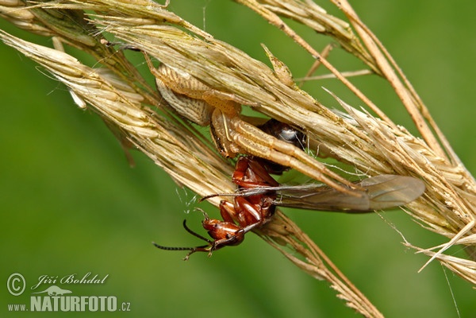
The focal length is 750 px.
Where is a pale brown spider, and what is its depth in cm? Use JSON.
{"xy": [235, 124], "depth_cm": 4.2}
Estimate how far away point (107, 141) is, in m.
0.050
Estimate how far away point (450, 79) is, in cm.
5.3
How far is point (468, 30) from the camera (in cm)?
5.3
